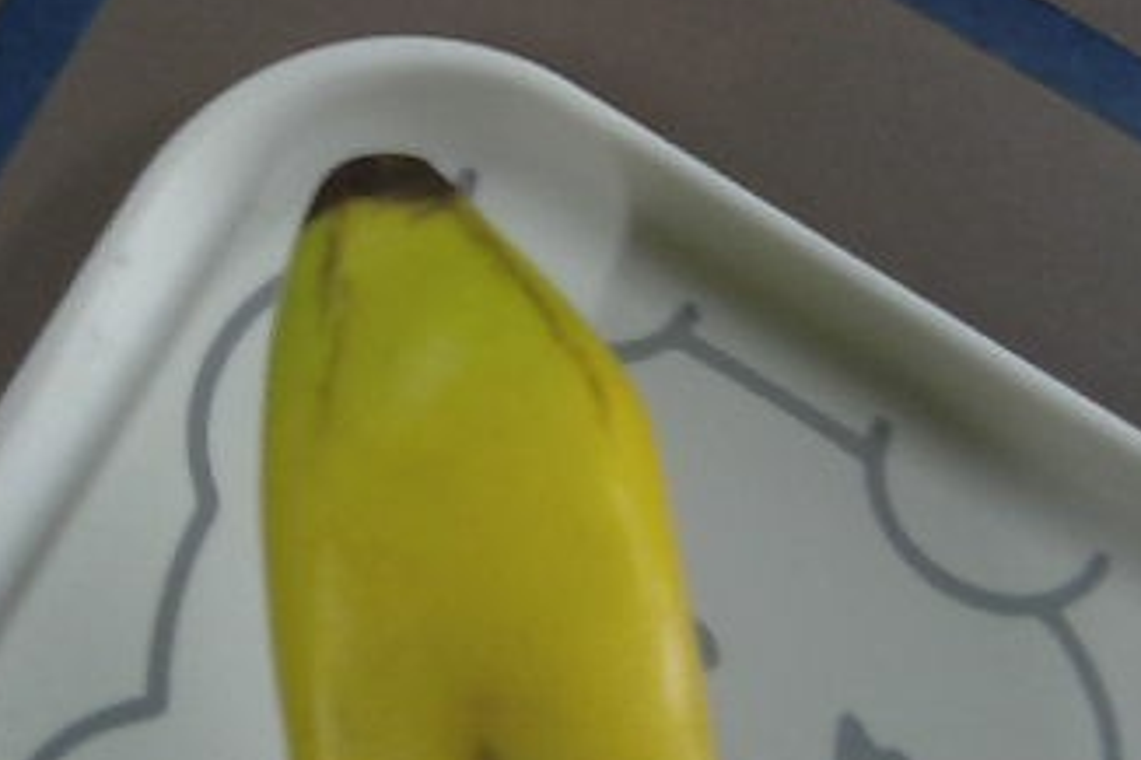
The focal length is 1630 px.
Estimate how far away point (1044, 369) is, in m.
0.190
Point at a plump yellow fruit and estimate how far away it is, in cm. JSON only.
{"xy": [491, 691], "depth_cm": 11.6}
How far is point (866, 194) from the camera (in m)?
0.192
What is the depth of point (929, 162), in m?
0.193
